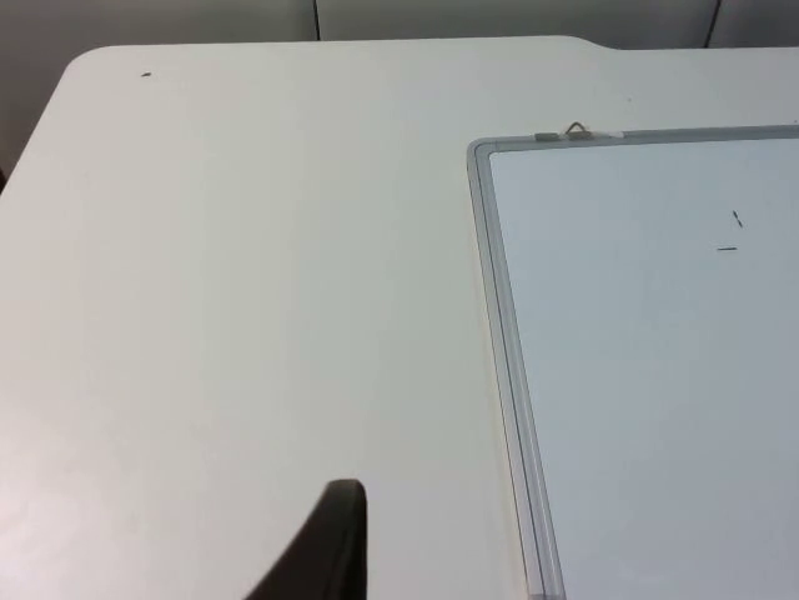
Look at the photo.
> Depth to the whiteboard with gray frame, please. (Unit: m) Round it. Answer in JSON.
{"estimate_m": 0.51}
